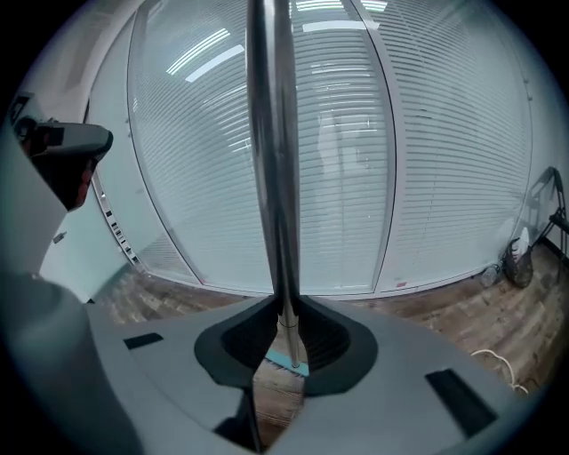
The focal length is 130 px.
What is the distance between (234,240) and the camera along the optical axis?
1.746ft

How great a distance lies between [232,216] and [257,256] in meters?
0.19

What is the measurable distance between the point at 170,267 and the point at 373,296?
1.38 m

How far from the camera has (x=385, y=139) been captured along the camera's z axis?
27.3 centimetres

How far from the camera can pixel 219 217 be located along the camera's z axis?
49.2 cm

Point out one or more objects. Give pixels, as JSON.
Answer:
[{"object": "broom", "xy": [274, 179]}]

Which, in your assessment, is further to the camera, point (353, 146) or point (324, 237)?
point (324, 237)

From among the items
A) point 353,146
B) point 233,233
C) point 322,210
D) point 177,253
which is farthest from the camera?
point 177,253

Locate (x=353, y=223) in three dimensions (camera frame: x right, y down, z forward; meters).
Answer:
(0.215, -0.013, 0.402)

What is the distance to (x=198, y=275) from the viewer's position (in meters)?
0.76

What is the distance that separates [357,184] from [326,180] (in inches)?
3.57

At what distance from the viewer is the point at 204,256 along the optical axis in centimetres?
63.5

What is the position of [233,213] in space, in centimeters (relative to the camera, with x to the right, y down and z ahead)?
(-19.2, -5.1, 47.1)

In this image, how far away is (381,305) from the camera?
0.50 m

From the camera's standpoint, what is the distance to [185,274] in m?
0.82

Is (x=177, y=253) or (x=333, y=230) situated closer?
(x=333, y=230)

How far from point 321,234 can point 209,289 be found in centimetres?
81.8

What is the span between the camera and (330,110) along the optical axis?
0.895 ft
